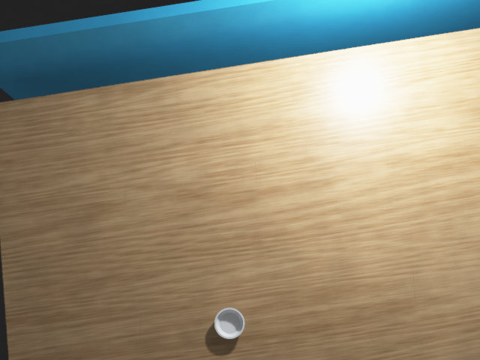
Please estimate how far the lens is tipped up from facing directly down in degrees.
~11 degrees
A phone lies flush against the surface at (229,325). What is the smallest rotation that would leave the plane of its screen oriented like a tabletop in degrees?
~0 degrees
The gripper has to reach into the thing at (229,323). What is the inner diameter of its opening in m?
~0.045 meters
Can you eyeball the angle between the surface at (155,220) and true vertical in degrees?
~90 degrees
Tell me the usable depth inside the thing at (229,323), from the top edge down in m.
~0.010 meters
